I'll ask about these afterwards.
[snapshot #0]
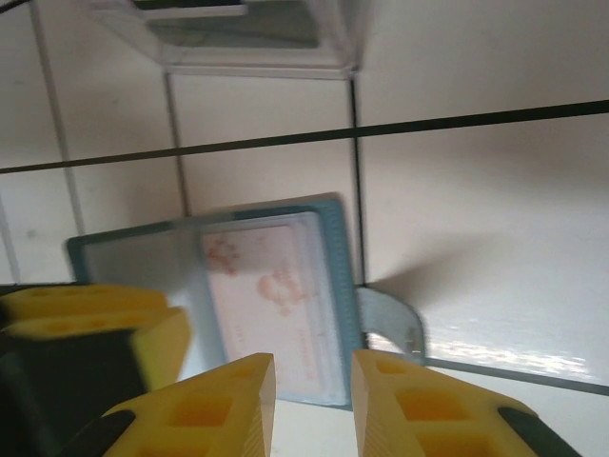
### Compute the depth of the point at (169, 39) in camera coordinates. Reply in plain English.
I'd say 7.3 inches.

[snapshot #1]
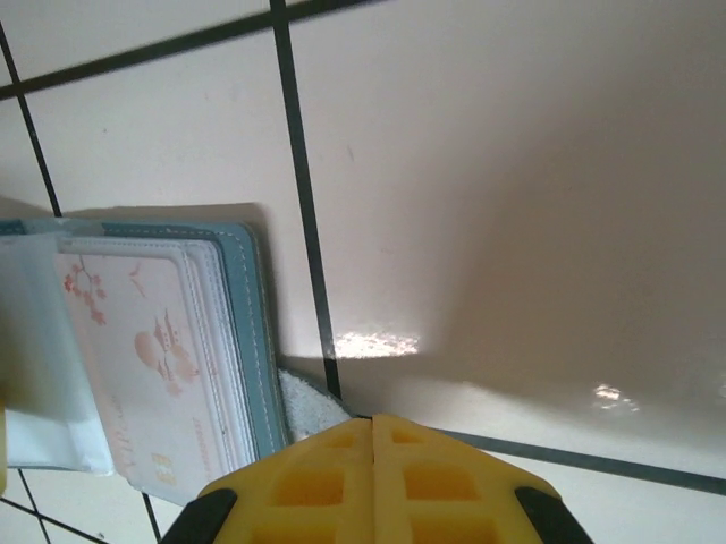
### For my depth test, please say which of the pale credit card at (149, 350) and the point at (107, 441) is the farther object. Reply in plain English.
The point at (107, 441) sits farther back.

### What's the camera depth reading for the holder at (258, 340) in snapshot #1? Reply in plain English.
Its depth is about 4.7 inches.

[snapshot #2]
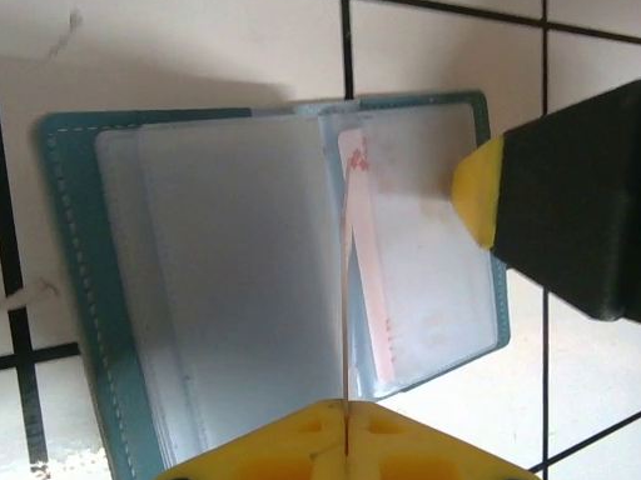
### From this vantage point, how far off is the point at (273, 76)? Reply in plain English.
That's 5.9 inches.

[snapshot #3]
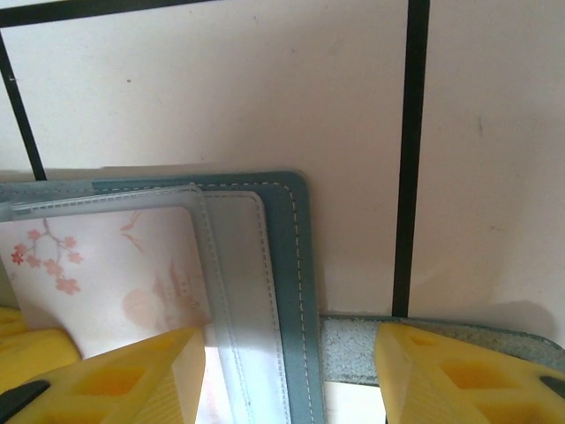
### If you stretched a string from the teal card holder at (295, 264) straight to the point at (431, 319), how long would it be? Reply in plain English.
Straight line: 1.5 inches.

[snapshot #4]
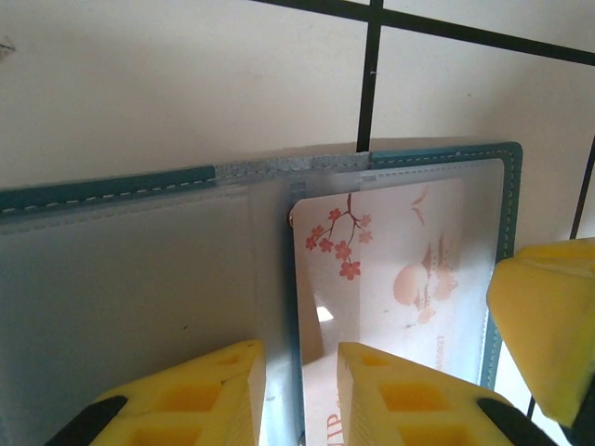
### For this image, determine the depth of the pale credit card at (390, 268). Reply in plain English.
That's 4.4 inches.

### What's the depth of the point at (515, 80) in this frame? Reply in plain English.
Estimated at 4.5 inches.

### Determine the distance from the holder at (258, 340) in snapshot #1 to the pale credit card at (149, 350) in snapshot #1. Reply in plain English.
Around 1.5 inches, point to point.

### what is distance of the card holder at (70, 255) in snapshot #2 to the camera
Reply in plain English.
5.0 inches.

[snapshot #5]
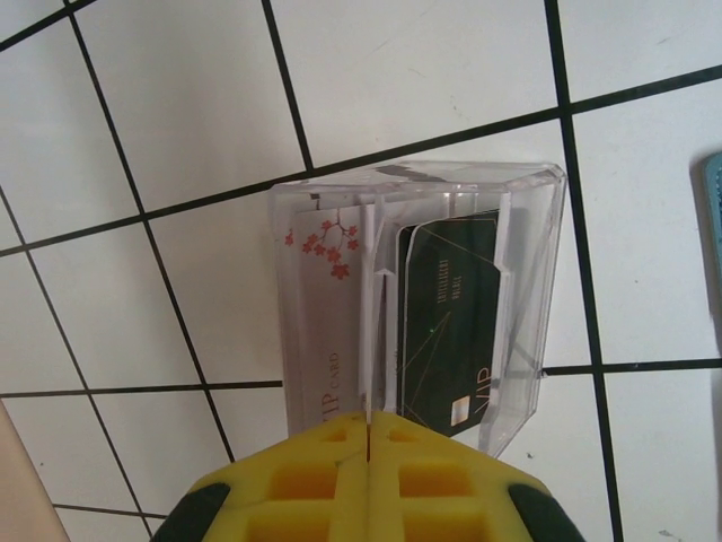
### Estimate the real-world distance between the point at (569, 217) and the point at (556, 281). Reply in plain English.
It's about 1.0 inches.

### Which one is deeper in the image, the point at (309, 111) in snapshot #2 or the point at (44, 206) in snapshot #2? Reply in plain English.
The point at (309, 111) in snapshot #2 is further away.

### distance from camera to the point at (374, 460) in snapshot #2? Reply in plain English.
2.7 inches from the camera.

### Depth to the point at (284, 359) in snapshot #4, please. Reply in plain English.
Estimated at 4.2 inches.

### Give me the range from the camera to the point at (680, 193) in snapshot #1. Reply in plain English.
Approximately 3.0 inches.

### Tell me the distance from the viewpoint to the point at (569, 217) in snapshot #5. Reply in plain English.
Roughly 6.4 inches.

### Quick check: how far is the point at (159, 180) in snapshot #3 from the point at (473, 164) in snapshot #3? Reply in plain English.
About 2.9 inches apart.

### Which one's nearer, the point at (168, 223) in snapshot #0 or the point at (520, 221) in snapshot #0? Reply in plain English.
Should be the point at (520, 221) in snapshot #0.

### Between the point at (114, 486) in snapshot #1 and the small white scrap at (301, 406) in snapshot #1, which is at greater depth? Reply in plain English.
The point at (114, 486) in snapshot #1 is further.

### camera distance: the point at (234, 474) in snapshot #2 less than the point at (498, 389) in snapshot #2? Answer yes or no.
yes

